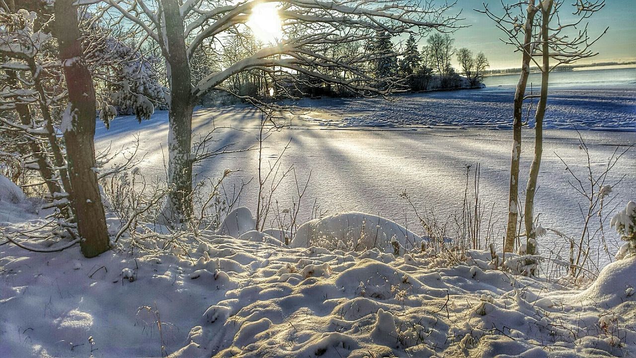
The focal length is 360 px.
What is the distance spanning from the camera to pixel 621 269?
2617 millimetres

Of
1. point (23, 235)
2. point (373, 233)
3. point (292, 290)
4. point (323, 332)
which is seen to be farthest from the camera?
point (373, 233)

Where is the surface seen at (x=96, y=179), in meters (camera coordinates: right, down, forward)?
(-1.94, 0.00, 3.16)

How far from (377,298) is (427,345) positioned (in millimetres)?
662

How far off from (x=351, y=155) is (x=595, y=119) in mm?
14061

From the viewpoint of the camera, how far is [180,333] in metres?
2.52

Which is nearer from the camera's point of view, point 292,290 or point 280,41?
point 292,290

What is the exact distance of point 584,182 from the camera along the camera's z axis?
7898 millimetres

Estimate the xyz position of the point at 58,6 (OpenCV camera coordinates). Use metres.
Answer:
(-2.07, -1.37, 2.88)

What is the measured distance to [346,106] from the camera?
32.5 m

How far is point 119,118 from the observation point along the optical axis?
26672mm

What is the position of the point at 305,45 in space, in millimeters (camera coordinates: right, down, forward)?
(-195, -2052, 5539)

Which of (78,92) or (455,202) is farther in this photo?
(455,202)

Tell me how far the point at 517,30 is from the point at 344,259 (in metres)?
3.29

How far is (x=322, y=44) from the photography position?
225 inches

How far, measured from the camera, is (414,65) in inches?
1538

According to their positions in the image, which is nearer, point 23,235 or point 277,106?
point 23,235

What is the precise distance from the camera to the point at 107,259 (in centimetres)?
321

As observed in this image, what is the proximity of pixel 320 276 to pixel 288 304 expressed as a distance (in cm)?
50

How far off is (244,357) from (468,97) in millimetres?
37682

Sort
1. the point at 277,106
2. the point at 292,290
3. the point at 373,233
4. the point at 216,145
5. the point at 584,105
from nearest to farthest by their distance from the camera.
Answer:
the point at 292,290
the point at 373,233
the point at 277,106
the point at 216,145
the point at 584,105

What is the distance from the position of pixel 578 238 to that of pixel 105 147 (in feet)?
51.2

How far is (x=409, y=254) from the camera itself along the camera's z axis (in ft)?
12.7
